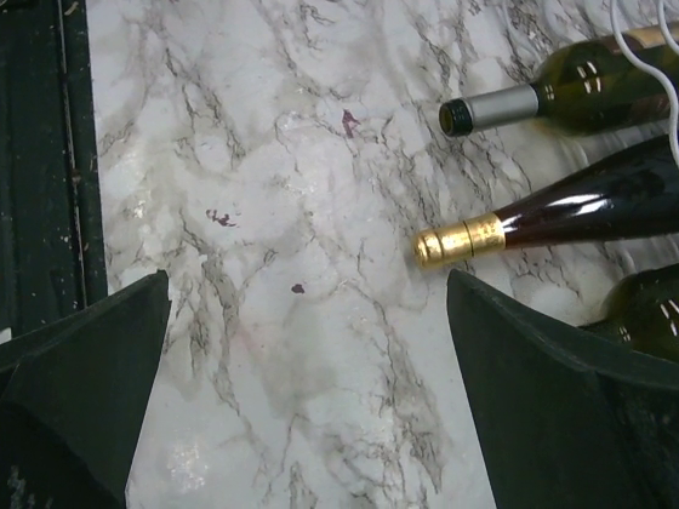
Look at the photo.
How far is the wine bottle at 656,309 laterally from where the fingertips are? Round it.
I'd say 22 cm right.
gripper pushed 3 cm where it points... still short of the wine bottle at 656,309? True or false?
true
